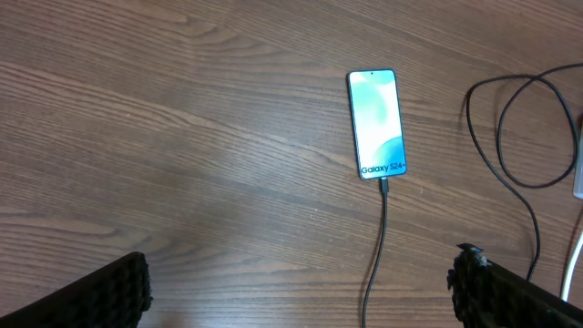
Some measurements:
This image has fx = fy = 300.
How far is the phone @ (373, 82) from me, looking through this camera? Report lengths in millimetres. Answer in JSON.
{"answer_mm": 429}
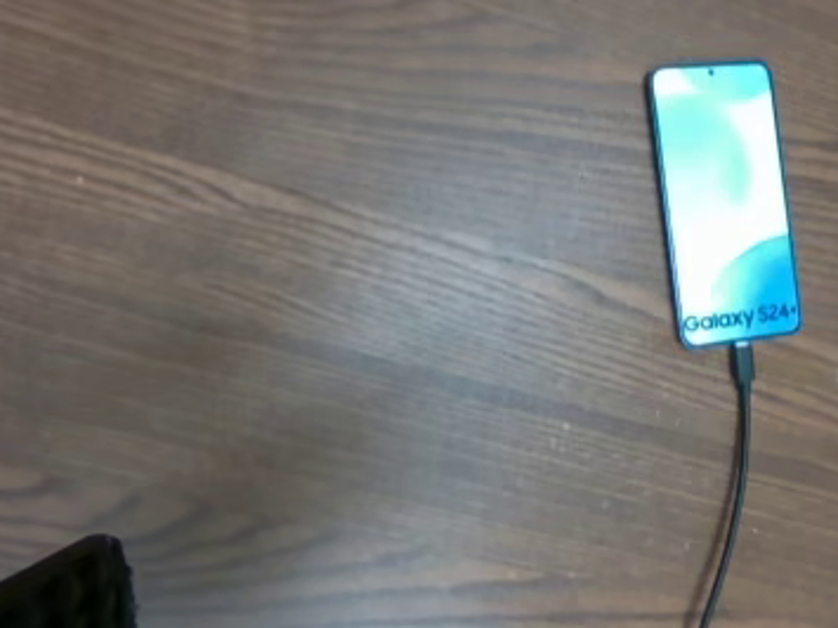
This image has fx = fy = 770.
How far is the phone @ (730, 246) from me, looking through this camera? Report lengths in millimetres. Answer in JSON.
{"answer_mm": 430}
